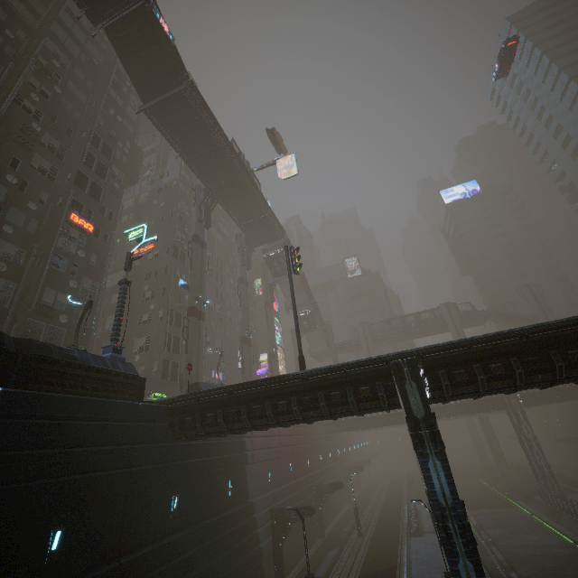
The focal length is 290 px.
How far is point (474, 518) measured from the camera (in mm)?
32500

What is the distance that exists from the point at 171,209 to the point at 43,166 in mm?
15862

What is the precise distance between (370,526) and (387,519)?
10.9 feet

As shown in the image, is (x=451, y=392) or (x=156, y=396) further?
(x=156, y=396)

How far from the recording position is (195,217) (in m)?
33.8

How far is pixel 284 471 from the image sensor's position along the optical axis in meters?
28.3

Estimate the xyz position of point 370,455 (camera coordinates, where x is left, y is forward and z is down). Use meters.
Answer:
(-20.75, 73.38, 42.31)

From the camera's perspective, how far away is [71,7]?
3145 centimetres

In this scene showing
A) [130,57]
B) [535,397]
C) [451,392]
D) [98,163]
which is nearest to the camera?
[451,392]

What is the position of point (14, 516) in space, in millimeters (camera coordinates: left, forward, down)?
(8647, 9117, 7166)

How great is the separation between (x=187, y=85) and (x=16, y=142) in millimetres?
14057

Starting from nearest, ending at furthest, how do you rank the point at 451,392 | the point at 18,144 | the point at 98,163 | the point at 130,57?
the point at 451,392, the point at 18,144, the point at 130,57, the point at 98,163

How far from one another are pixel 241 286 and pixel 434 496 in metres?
33.3

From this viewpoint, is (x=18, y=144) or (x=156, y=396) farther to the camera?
(x=156, y=396)

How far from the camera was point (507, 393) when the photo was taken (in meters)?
12.9

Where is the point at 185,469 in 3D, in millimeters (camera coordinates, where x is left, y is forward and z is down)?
(5736, 16031, 9994)

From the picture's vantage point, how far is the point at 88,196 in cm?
2673

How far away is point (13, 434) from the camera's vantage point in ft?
31.0

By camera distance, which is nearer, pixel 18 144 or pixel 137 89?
pixel 18 144

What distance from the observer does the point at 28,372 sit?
34.9ft

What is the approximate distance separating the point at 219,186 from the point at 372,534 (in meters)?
42.3

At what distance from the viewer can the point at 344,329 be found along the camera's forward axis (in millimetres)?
79375

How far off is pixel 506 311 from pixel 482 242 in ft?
86.6
